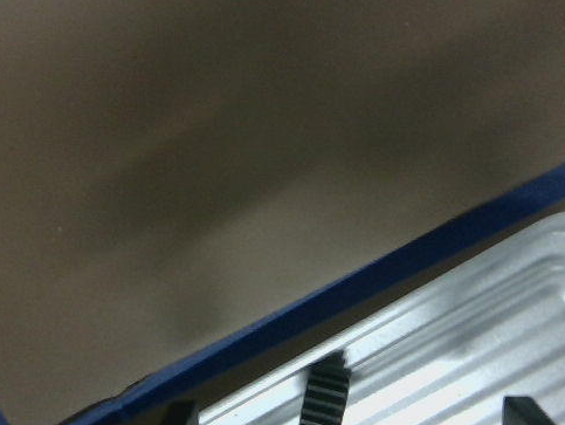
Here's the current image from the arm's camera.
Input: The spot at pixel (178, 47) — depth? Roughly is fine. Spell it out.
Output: Seventeen centimetres
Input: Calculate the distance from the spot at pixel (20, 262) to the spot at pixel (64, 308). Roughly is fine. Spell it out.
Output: Two centimetres
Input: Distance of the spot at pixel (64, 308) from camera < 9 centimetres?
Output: Nope
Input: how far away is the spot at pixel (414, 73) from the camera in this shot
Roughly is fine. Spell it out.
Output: Sixteen centimetres
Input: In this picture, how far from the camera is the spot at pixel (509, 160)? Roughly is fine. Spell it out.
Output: Sixteen centimetres
